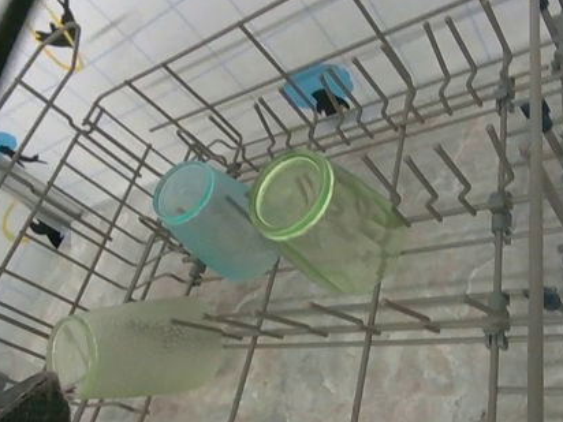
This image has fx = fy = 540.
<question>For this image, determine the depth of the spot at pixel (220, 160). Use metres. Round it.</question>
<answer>The depth is 0.59 metres.</answer>
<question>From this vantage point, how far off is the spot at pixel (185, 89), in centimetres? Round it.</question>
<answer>About 66 centimetres from the camera.</answer>
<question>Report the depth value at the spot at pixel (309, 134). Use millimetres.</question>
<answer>Roughly 617 millimetres from the viewpoint.</answer>
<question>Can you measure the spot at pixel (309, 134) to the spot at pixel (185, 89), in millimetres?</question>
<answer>Estimated: 169 millimetres.</answer>
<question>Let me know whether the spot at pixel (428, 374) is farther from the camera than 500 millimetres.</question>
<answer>No.</answer>
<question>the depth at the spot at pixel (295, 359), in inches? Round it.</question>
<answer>Maybe 17 inches.</answer>
